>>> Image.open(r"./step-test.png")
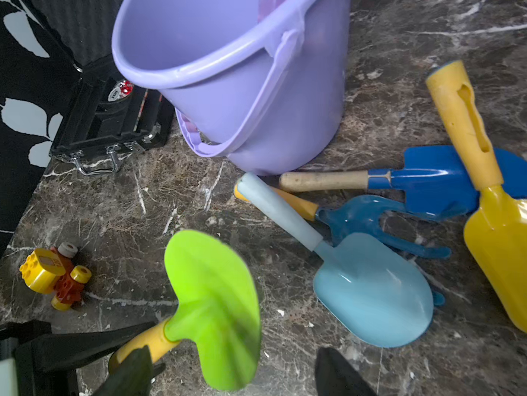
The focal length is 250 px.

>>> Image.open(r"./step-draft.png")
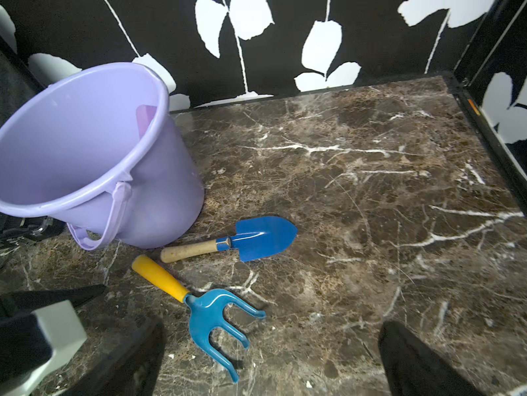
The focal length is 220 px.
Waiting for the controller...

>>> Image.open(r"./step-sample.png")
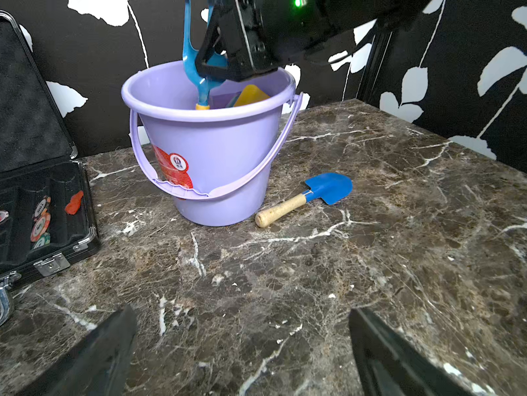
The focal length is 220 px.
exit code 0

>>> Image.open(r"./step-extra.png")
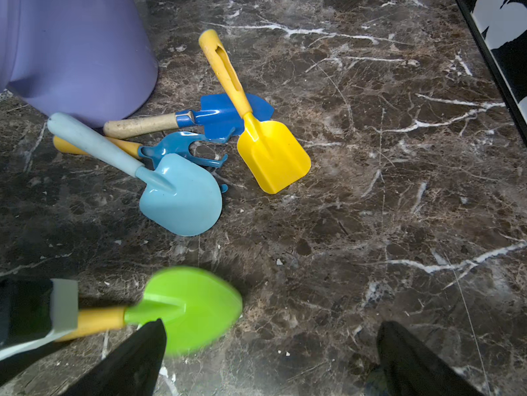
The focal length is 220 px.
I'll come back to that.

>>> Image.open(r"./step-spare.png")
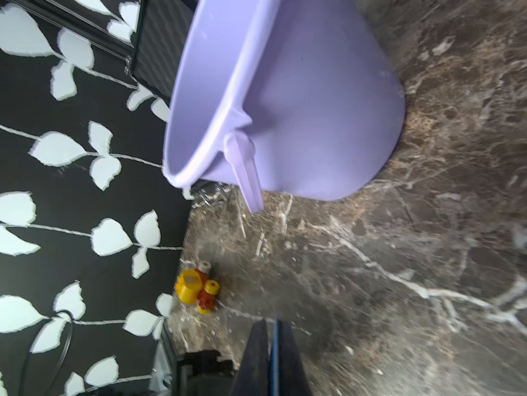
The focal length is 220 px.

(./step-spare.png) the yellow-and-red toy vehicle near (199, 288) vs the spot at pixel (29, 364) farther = spot at pixel (29, 364)
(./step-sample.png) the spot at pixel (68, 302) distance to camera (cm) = 24
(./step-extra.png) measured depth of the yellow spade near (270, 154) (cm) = 27
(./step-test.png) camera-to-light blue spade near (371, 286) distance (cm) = 23
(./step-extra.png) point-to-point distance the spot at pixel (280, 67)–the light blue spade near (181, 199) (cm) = 23
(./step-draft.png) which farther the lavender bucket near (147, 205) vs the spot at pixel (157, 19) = spot at pixel (157, 19)
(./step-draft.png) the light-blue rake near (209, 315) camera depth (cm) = 30
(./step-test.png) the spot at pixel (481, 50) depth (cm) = 30
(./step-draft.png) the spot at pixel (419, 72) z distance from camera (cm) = 49
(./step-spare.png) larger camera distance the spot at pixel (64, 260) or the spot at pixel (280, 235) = spot at pixel (64, 260)
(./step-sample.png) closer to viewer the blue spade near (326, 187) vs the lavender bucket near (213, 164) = lavender bucket
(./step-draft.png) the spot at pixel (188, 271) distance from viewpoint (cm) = 34
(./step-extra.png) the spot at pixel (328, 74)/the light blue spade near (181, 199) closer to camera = light blue spade near (181, 199)
